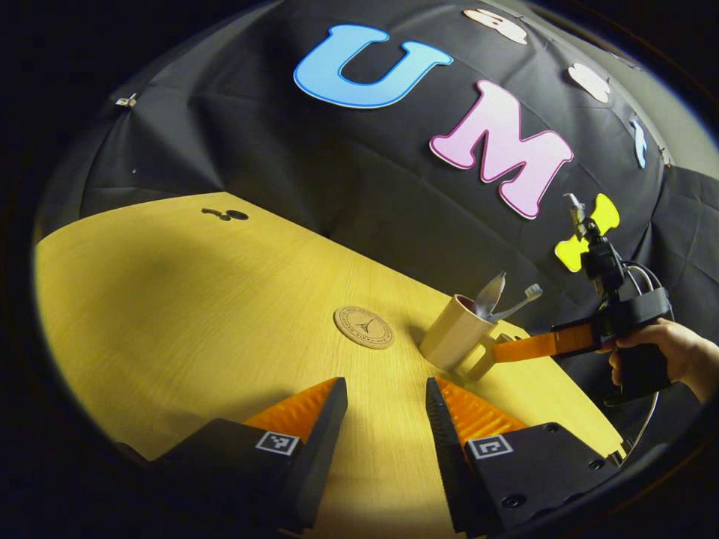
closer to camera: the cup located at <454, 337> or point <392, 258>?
The cup located at <454, 337> is nearer.
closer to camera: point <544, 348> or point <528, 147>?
Point <544, 348> is nearer.
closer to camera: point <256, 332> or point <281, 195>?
Point <256, 332> is nearer.
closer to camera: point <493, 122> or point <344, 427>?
Point <344, 427> is nearer.
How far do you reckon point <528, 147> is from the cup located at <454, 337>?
approx 55.7 cm
